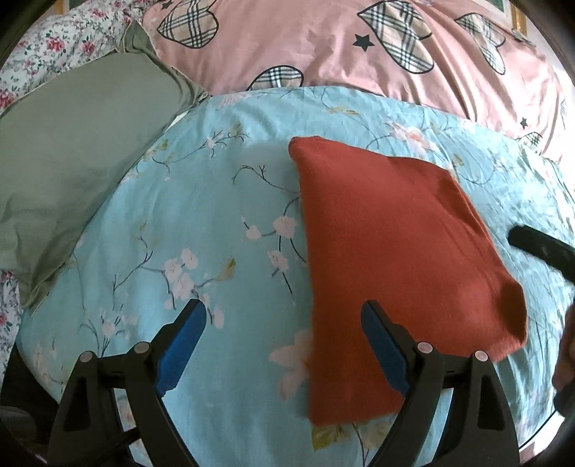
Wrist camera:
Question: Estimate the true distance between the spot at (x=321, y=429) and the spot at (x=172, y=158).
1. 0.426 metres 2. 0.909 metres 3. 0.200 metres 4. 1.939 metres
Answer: 1.

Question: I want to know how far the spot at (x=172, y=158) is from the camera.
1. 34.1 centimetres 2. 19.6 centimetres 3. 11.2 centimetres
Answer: 1.

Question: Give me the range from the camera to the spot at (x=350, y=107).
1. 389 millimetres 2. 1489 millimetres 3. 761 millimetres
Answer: 1.

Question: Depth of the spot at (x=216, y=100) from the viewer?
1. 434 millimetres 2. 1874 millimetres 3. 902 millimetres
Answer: 1.

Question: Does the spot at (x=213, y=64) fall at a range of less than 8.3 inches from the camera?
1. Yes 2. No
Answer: 2.

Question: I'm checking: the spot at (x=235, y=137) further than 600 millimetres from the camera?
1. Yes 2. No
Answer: 2.

